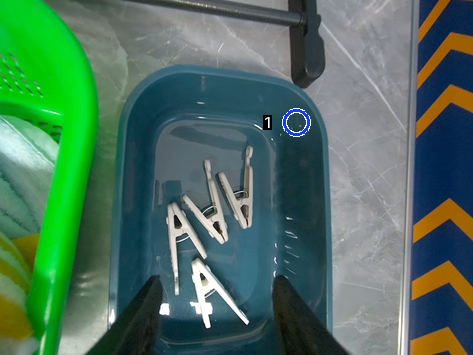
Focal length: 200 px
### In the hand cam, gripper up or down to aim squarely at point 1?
up

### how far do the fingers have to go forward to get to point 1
12.8cm

